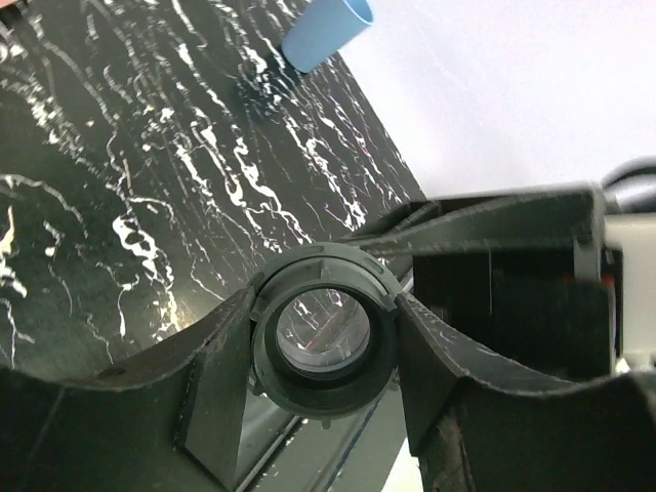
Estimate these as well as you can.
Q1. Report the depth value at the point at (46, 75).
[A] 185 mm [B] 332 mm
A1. [B]

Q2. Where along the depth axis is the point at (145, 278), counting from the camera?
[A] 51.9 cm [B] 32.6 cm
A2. [B]

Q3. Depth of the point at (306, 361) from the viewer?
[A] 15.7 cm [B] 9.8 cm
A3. [A]

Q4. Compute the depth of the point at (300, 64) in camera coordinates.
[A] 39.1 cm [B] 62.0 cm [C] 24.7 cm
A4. [B]

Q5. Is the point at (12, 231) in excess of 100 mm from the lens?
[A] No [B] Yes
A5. [B]

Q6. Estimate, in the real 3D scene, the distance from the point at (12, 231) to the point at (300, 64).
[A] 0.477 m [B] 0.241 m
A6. [A]

